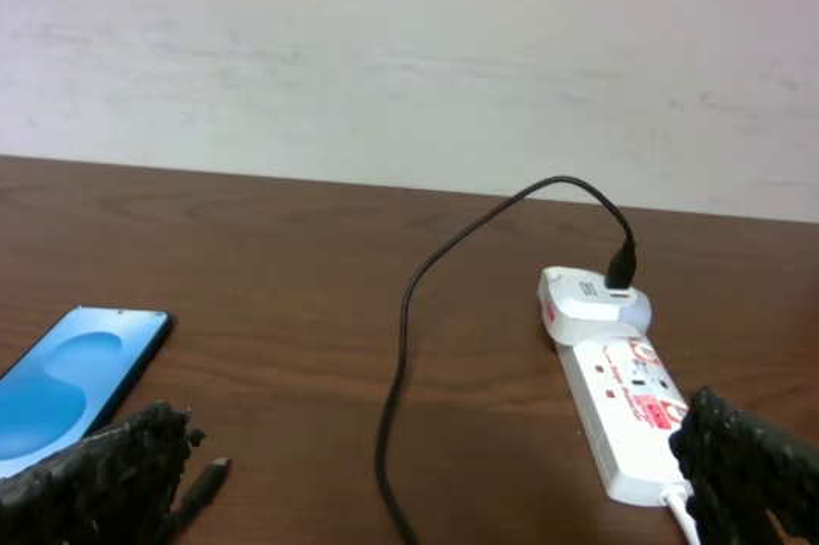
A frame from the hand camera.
Looking through the camera, which side of the white adapter does the phone not sit on, right or left? Right.
If the white adapter were in the middle of the frame, which direction, right or left, would the camera turn to put the phone there instead? Left.
